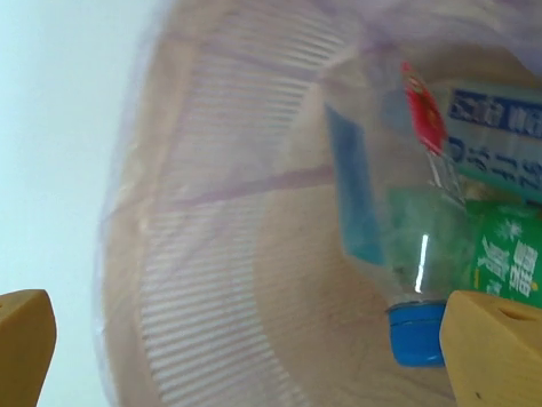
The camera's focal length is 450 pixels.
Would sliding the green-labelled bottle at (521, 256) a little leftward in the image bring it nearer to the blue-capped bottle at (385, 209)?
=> Yes.
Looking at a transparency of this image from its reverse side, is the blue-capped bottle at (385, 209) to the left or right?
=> Left.
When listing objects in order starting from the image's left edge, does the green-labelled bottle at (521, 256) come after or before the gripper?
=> After.
